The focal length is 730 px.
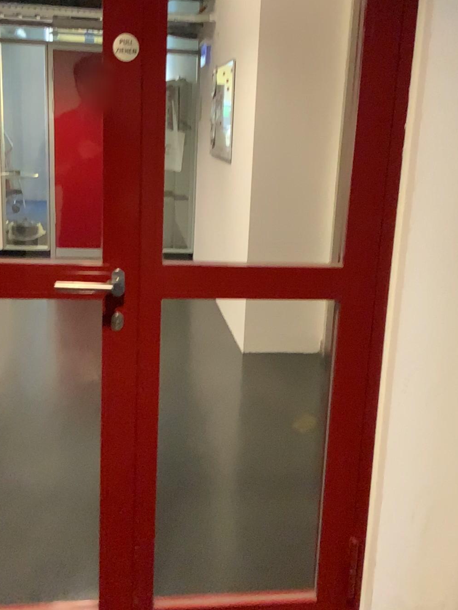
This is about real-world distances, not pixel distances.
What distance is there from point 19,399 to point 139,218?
231 cm

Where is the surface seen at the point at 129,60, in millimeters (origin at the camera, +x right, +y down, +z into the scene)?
(-232, -570, 1696)

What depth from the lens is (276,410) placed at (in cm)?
383

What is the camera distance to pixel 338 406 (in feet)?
6.58

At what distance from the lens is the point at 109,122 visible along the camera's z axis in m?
1.75

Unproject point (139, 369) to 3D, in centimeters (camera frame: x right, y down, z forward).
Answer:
(-23, 17, 189)

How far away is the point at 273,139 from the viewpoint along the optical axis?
4.51 metres

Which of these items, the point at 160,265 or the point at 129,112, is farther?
the point at 160,265

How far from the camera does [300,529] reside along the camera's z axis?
2694mm

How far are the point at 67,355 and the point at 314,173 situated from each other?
1893mm

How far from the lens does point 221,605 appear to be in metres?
2.13

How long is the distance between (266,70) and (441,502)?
3.08 meters

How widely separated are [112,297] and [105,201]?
242mm

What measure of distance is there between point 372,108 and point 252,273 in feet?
1.71

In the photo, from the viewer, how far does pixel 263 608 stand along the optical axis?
2.14m

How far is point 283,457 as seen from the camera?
3.29m

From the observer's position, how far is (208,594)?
7.12ft

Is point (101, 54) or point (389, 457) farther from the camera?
point (389, 457)

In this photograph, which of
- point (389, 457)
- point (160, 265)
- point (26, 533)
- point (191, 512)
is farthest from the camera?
point (191, 512)

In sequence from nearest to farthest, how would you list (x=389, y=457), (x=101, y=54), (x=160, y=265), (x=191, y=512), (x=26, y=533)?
1. (x=101, y=54)
2. (x=160, y=265)
3. (x=389, y=457)
4. (x=26, y=533)
5. (x=191, y=512)

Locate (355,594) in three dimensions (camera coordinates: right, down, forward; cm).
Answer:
(37, 85, 216)

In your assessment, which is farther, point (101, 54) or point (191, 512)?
point (191, 512)

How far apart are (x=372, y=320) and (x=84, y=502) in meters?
1.50
